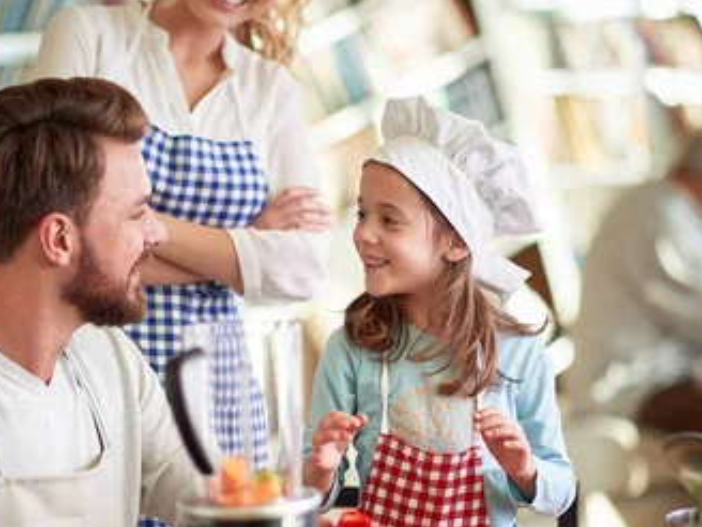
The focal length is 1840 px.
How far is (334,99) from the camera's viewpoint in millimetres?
5760

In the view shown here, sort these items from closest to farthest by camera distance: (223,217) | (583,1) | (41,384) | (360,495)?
(41,384), (360,495), (223,217), (583,1)

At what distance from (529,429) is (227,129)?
72cm

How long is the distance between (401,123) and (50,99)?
0.59 meters

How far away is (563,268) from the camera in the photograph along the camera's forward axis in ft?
20.2

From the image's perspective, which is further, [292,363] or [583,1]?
[583,1]

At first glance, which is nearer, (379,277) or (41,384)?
(41,384)

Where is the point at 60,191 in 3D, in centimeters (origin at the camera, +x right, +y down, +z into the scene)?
(-31, -8, 194)

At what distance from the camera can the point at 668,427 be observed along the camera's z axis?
17.7 ft

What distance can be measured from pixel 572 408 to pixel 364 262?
3.28 m

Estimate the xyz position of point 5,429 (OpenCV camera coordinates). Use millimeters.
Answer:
(-357, 171, 1891)

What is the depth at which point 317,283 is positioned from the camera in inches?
112

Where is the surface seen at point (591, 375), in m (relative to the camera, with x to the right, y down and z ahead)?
(0.72, 0.33, 5.46)

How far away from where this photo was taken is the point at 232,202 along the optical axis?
2.74 m

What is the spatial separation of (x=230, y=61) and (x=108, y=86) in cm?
81

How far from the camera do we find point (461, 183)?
2346mm

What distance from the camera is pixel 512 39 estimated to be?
632 centimetres

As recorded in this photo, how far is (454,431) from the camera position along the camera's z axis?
7.54 ft

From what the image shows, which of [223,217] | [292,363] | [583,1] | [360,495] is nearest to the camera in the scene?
[292,363]

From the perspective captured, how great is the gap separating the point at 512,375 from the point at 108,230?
24.4 inches

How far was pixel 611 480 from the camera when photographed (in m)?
5.12

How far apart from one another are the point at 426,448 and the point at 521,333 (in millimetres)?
197
